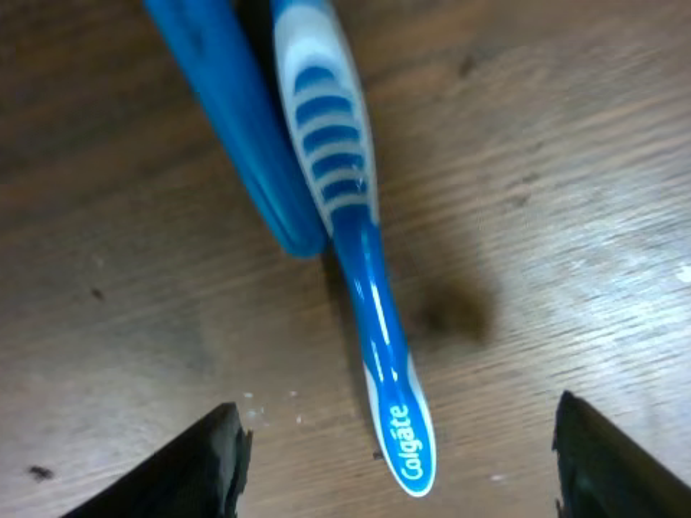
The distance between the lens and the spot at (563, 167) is 3.6 inches.
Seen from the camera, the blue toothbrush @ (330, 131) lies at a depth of 3.2 inches.
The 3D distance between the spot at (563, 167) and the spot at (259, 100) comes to 2.4 inches.
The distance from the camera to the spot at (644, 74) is 3.3 inches.
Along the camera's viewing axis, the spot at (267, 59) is 3.4 inches out.
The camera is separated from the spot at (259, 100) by 3.2 inches.
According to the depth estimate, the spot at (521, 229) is 3.8 inches from the camera.
